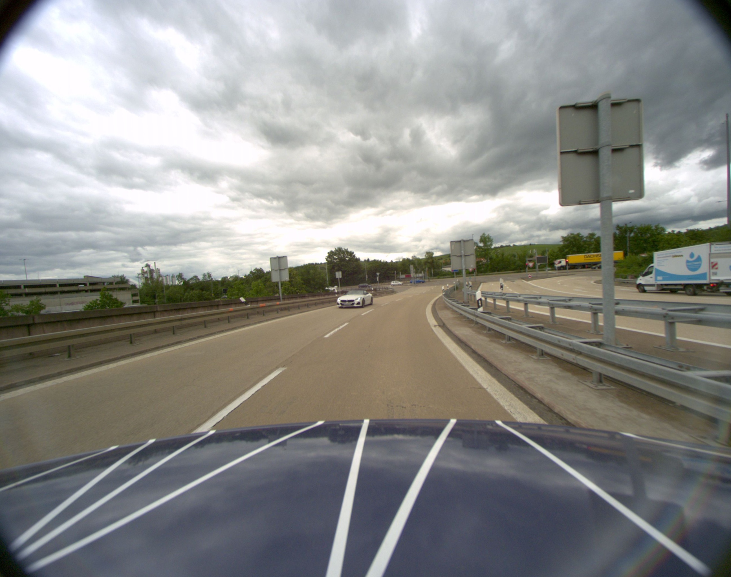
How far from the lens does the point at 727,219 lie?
4290 centimetres

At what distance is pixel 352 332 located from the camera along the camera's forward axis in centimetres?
929

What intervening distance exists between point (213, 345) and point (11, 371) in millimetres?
3631

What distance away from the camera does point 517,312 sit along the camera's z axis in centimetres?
1011

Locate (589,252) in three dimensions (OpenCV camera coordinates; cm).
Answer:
(6065, -1058, 7014)

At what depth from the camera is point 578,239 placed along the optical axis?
73159mm

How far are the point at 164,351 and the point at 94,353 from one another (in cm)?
168

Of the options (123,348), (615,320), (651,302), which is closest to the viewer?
(615,320)

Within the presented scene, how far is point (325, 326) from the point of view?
35.5 feet

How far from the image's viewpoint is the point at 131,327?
7925 millimetres

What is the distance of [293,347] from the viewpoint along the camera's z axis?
717 centimetres

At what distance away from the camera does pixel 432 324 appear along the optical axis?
35.8ft

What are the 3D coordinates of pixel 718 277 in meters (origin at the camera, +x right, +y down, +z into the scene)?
(18.77, -0.72, 13.72)

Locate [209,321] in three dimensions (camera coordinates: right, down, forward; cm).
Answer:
(-573, 109, 932)

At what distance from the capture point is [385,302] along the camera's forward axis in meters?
24.1

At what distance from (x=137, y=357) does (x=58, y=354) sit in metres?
1.29

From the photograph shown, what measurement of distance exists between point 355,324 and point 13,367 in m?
9.00

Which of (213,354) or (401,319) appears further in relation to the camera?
(401,319)

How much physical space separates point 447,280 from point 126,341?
7186 cm

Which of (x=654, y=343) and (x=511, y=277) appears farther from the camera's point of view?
(x=511, y=277)

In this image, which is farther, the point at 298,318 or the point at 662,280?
the point at 662,280

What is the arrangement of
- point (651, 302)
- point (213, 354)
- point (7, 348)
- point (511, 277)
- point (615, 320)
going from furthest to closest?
point (511, 277) → point (651, 302) → point (213, 354) → point (7, 348) → point (615, 320)

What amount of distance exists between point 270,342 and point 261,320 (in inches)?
199
